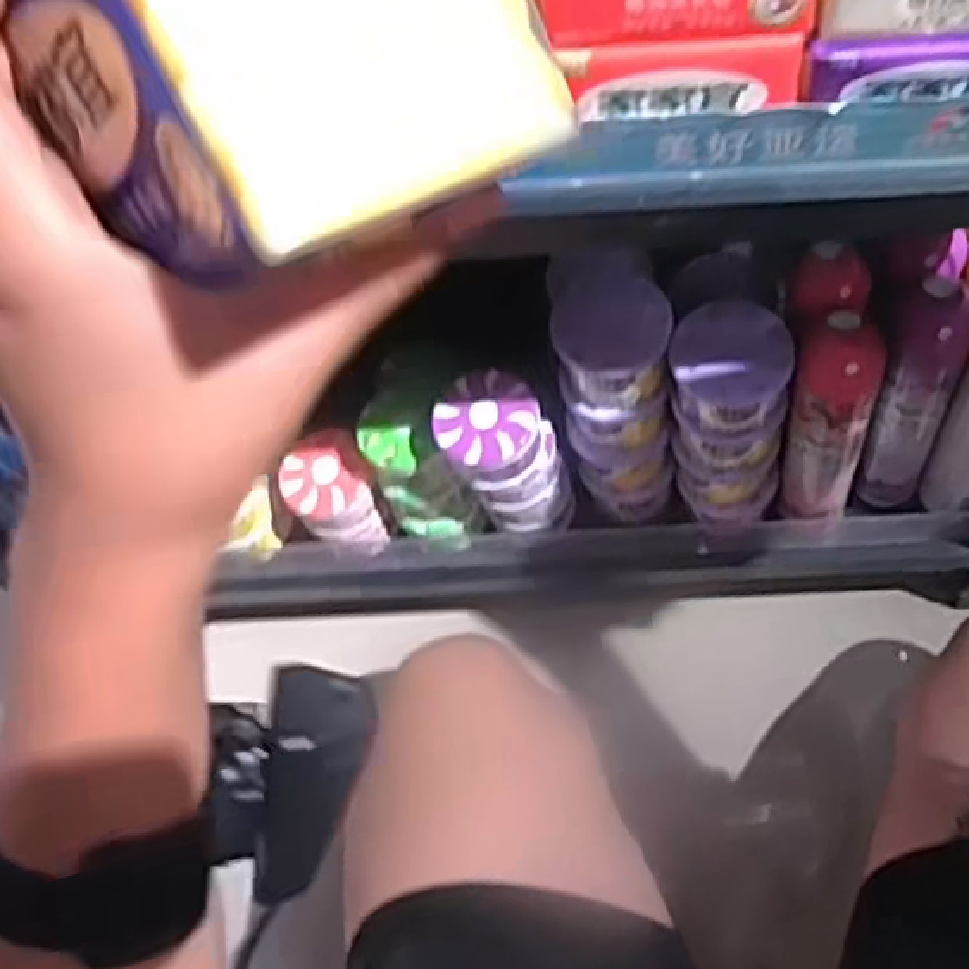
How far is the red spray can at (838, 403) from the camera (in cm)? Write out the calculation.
Edge pixels: (850, 310), (816, 521)
True size ≈ 14.5 cm
Size in the image = √((850 − 816)² + (521 − 310)²) = 214 px
Focal length ≈ 1050 px
Distance from the camera = focal length × true size ÷ size in the image = 1050 × 14.5 ÷ 214 = 71.1 cm
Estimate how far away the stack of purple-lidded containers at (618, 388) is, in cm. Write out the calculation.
Edge pixels: (622, 252), (622, 525)
True size ≈ 19.2 cm
Size in the image = 525 − 252 = 273 px
Distance from the camera = focal length × true size ÷ size in the image = 1050 × 19.2 ÷ 273 = 73.8 cm
